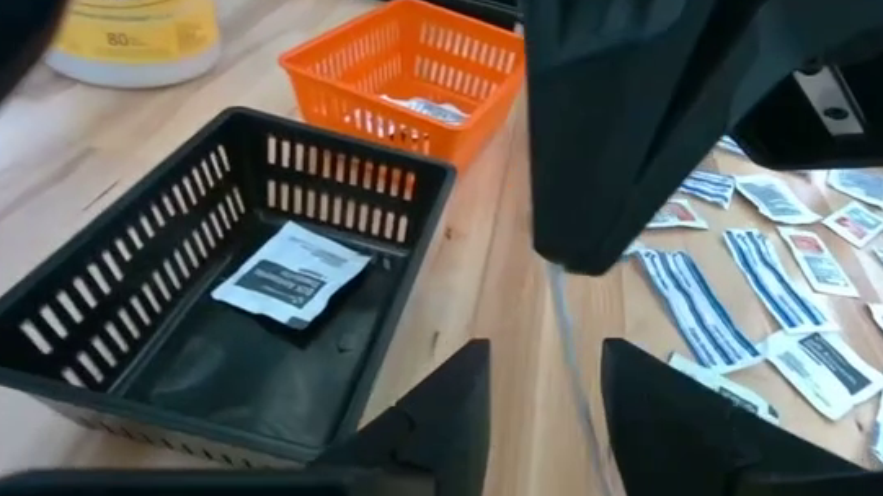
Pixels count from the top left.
Prompt: Sorting detections by x ascending, would the black basket at (177,372) come before or after an object sitting exactly at the image centre?
Response: before

Prompt: Because of the black basket at (177,372), which side of the frame is the safe lane, left or right?
Response: right

